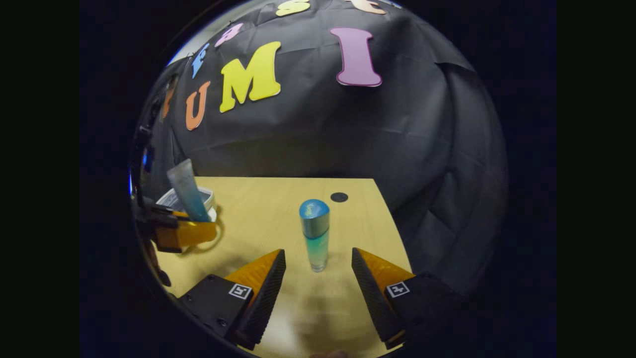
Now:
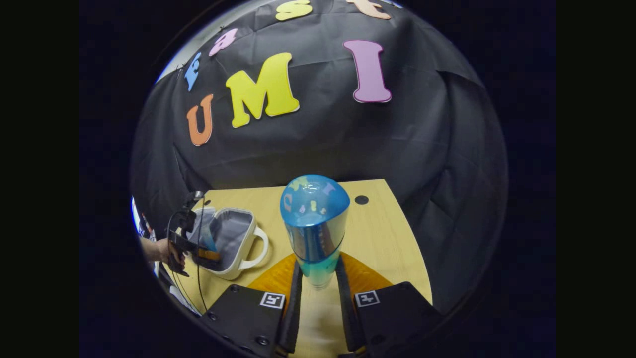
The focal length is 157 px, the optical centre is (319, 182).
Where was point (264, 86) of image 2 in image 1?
[251, 72]
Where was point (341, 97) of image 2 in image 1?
[323, 80]
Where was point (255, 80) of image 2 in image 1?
[245, 67]
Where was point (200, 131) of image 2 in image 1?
[194, 116]
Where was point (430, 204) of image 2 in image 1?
[429, 215]
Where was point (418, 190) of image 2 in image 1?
[415, 195]
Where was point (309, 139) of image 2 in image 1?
[287, 124]
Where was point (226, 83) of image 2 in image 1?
[222, 71]
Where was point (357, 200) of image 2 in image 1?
[333, 196]
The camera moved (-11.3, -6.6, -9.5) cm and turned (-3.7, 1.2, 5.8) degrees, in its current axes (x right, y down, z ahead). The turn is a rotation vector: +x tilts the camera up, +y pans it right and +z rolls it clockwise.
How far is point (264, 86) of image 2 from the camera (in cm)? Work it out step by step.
Same point in image 1: (251, 72)
Lens distortion: too large to triangulate
Depth ≈ 51.5 cm
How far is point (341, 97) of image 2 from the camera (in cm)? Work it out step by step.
Same point in image 1: (323, 80)
Lens distortion: too large to triangulate
Depth ≈ 49.5 cm
